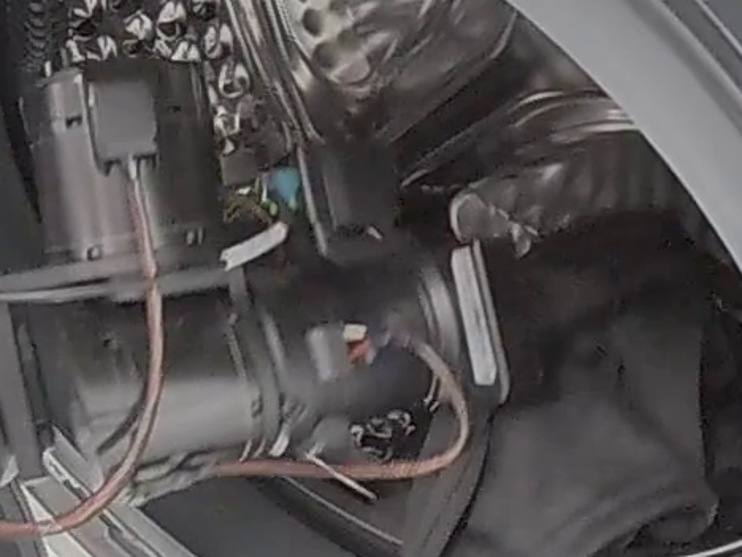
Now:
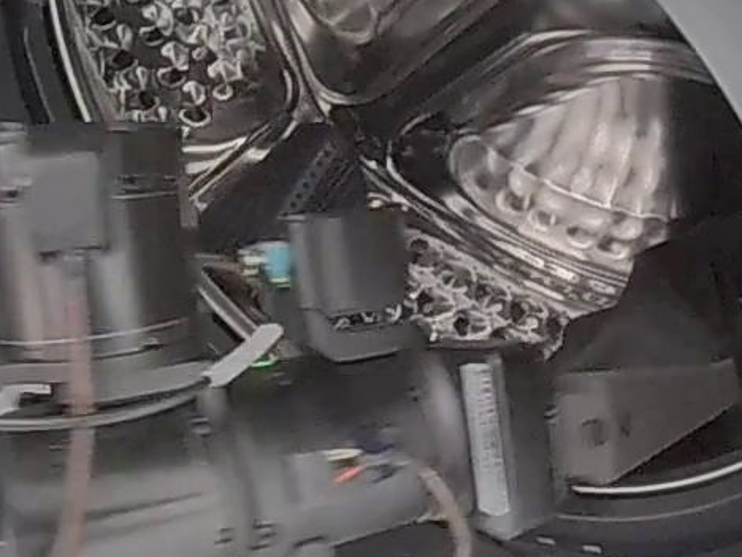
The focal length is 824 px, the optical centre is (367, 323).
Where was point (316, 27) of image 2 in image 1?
[316, 81]
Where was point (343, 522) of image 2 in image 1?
moved
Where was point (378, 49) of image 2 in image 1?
[377, 104]
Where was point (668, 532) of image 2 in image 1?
out of view
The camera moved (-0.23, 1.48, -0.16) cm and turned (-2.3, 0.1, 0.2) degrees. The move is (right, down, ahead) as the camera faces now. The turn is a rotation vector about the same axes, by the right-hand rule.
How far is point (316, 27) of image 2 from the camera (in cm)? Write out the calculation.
Match in image 1: (316, 81)
Lens distortion: too large to triangulate
Estimated depth ≈ 53.1 cm
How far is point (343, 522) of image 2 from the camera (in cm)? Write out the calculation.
Match in image 1: it moved, so can't triangulate
Estimated depth ≈ 24.8 cm
